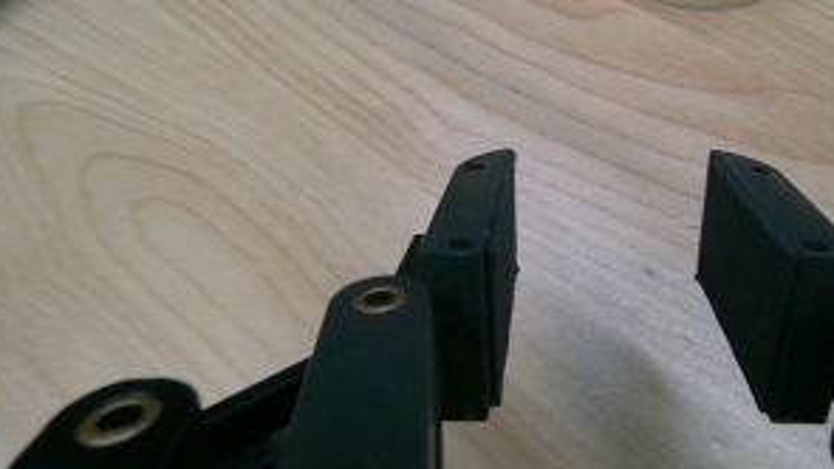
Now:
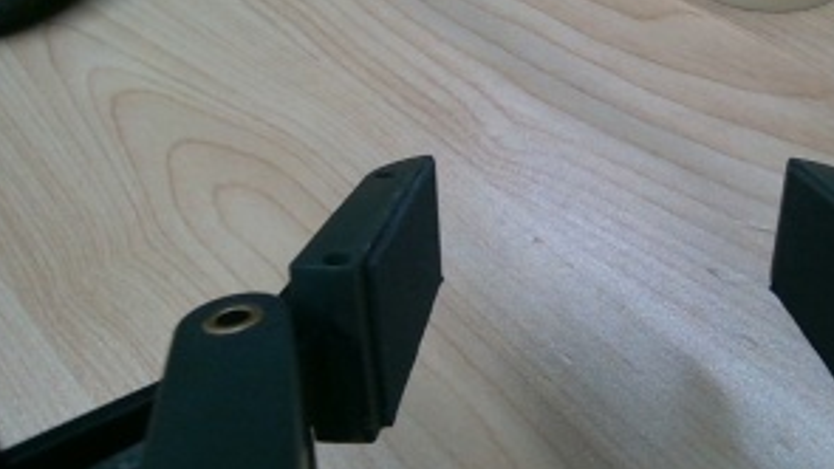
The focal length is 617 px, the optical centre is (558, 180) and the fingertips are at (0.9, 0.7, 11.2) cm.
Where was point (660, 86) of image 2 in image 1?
[596, 86]
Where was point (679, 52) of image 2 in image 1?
[616, 51]
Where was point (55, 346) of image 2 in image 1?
out of view
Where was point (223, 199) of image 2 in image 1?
[143, 215]
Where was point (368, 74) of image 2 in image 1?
[298, 81]
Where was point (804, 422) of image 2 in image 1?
[739, 419]
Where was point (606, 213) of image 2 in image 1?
[542, 216]
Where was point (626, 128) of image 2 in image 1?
[562, 129]
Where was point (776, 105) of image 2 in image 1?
[711, 103]
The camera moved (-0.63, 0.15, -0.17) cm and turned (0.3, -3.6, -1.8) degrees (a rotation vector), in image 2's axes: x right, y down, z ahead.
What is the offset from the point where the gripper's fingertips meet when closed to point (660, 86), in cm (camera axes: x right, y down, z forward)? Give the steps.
Same point in image 1: (596, 86)
Lens distortion: small
With the camera's turn undone = (596, 86) rotated by (-0.3, 3.6, 1.8) degrees = (638, 91)
Shift in x = 638 − 660 = -22 px
Pixels from centre = 638 − 558 = 80 px
Depth = (focal length × move right − pixels from centre × move ahead) ÷ shift = (617 × (-0.63) − 80 × (-0.17)) ÷ (-22) = (-388.71 − (-13.6)) ÷ (-22) = -375.11 ÷ (-22) = 17.1 cm
Right of the camera = (x − centre x) × depth ÷ focal length = (660 − 558) × 17.1 ÷ 617 = 2.8 cm
Down from the camera = (y − centre y) × depth ÷ focal length = (86 − 180) × 17.1 ÷ 617 = -2.6 cm
Offset = (right, down, depth) − fingertips = (2.8, -2.6, 17.1) − (0.9, 0.7, 11.2) = (1.9, -3.3, 5.9) cm
Between the fingers? no
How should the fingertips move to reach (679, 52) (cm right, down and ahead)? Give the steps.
Same point in image 1: (616, 51)
Lens distortion: small
With the camera's turn undone = (616, 51) rotated by (-0.3, 3.6, 1.8) degrees = (659, 56)
Shift in x = 659 − 679 = -20 px
Pixels from centre = 659 − 558 = 101 px
Depth = (focal length × move right − pixels from centre × move ahead) ÷ shift = (617 × (-0.63) − 101 × (-0.17)) ÷ (-20) = (-388.71 − (-17.17)) ÷ (-20) = -371.54 ÷ (-20) = 18.6 cm
Right of the camera = (x − centre x) × depth ÷ focal length = (679 − 558) × 18.6 ÷ 617 = 3.6 cm
Down from the camera = (y − centre y) × depth ÷ focal length = (52 − 180) × 18.6 ÷ 617 = -3.9 cm
Offset = (right, down, depth) − fingertips = (3.6, -3.9, 18.6) − (0.9, 0.7, 11.2) = (2.7, -4.6, 7.4) cm
Between the fingers? no
